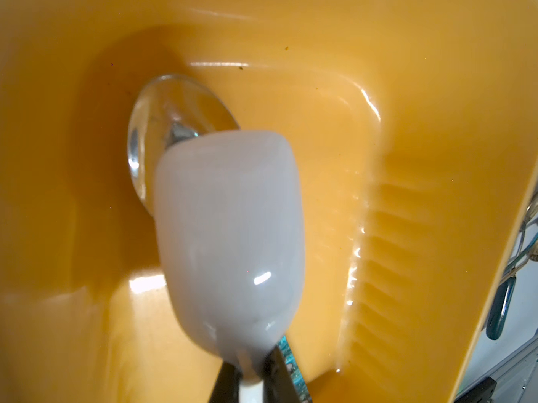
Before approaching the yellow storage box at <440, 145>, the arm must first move 3 in right and 2 in up.
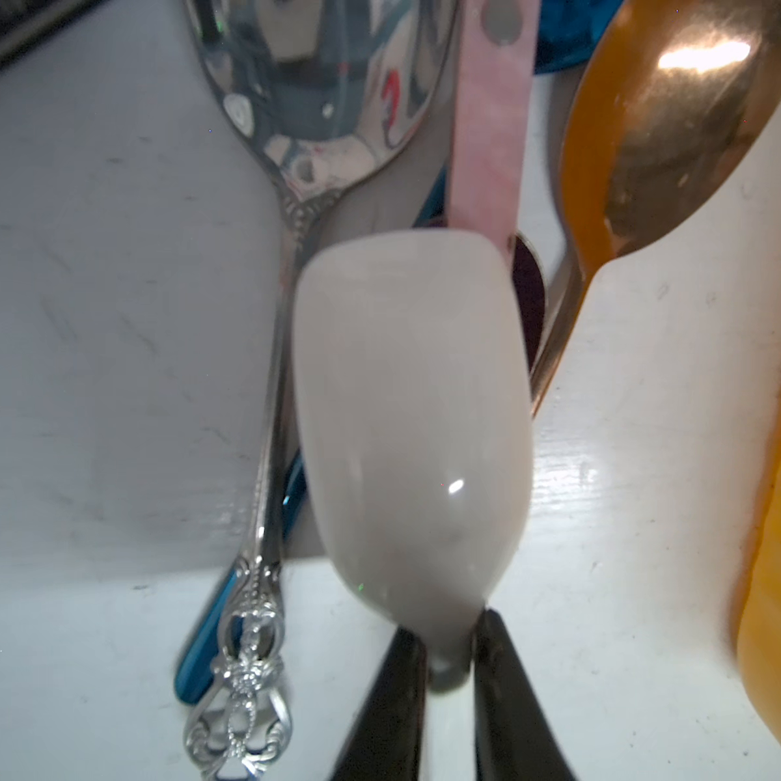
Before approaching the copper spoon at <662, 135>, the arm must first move 2 in right and 4 in up.
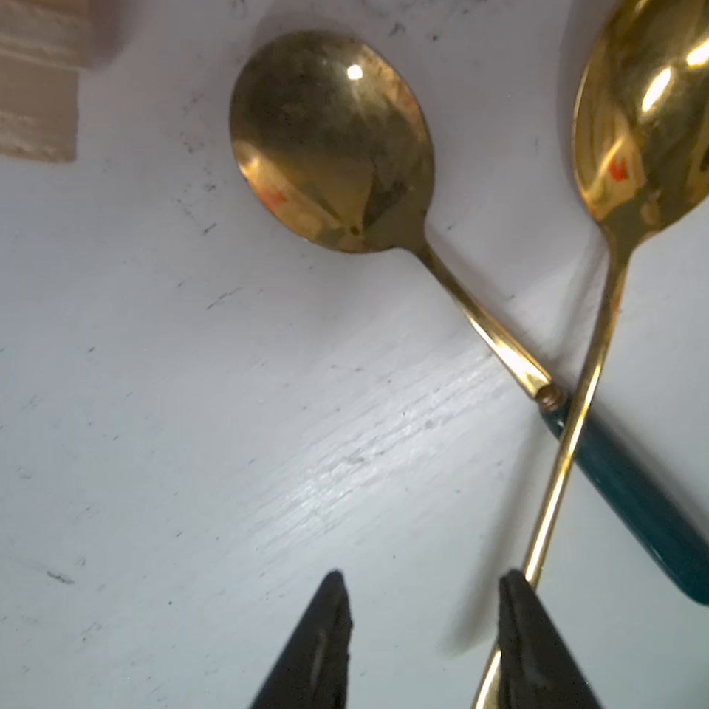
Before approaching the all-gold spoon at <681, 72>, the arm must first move 2 in right and 3 in up.
